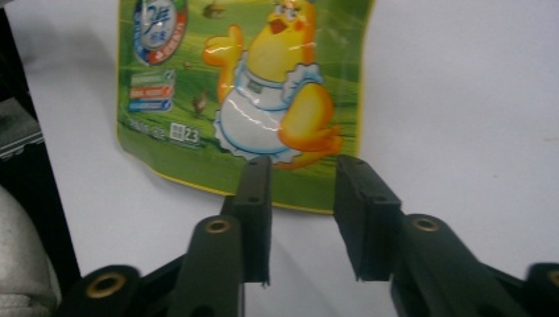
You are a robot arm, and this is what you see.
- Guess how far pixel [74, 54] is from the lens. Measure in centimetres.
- Around 26.2cm.
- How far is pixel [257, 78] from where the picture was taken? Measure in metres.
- Roughly 0.146m.
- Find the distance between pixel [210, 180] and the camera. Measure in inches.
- Its depth is about 6.0in.
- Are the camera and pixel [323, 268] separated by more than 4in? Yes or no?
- Yes
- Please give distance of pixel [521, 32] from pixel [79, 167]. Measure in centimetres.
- Straight line: 36.4cm.
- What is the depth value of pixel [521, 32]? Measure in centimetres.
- Close to 24.9cm.
